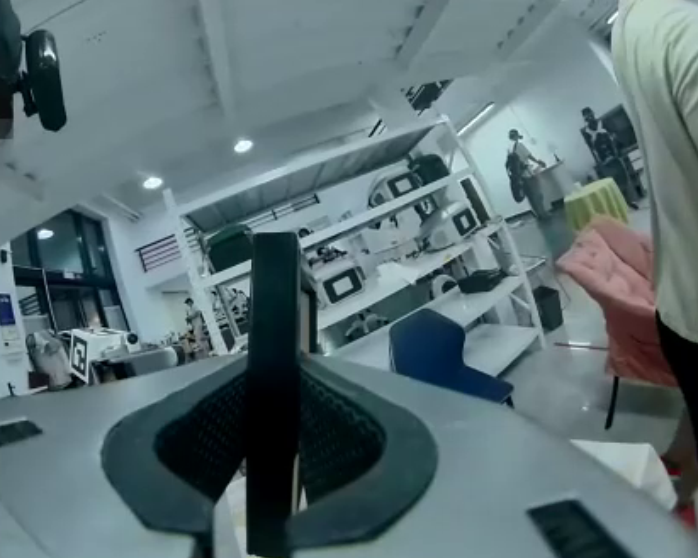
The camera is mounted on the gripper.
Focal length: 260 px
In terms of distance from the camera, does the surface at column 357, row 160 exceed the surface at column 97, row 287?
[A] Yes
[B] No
B
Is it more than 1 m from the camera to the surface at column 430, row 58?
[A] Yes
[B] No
A
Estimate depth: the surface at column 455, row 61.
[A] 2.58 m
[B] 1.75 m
A
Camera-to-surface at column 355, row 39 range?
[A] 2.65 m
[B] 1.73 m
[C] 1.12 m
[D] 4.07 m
B
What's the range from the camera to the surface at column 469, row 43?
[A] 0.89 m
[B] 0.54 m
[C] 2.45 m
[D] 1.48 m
C
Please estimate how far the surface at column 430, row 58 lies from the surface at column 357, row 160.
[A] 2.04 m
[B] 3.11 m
A
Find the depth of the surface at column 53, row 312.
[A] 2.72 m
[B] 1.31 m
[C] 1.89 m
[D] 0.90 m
A
